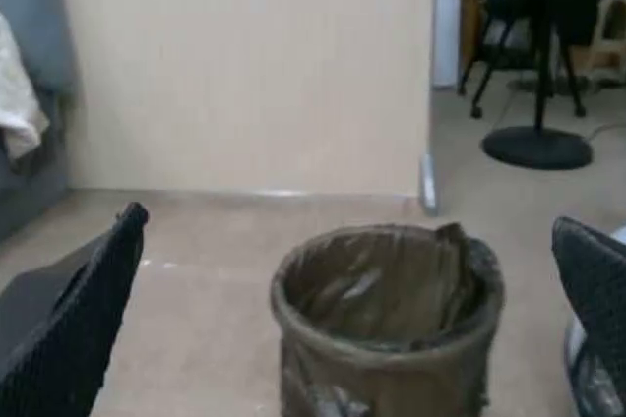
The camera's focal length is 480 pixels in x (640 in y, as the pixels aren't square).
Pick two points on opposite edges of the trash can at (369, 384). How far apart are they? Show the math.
True span ≈ 20.8 cm
Edge pixels: (281, 386), (486, 383)
Span in the image = sqrt((486 - 281)^2 + (386 - 383)^2) = 205 px
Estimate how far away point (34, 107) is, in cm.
129.0
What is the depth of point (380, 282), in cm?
64.1
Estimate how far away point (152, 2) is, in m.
1.426
